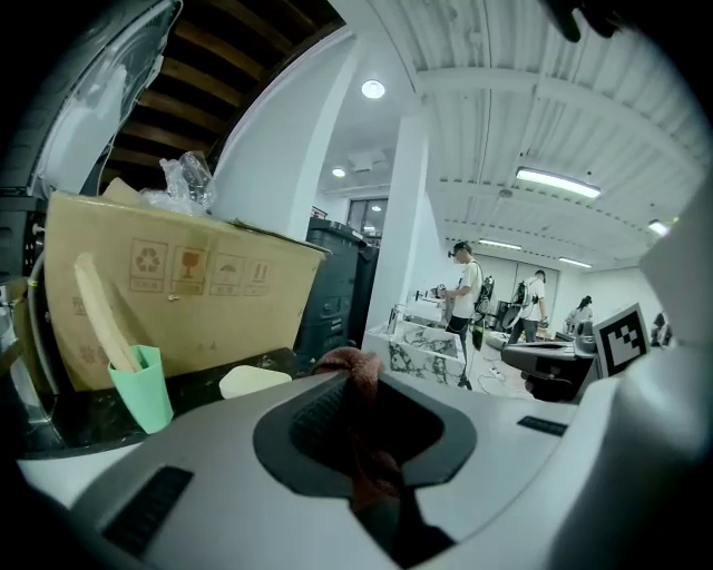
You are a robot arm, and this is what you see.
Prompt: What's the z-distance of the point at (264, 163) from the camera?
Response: about 69 cm

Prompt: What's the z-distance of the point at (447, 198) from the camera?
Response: about 293 cm

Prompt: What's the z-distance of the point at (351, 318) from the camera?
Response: about 148 cm

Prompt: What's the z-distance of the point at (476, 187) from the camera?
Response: about 218 cm

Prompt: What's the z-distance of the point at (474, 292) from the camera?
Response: about 169 cm

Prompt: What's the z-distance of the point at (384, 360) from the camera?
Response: about 72 cm

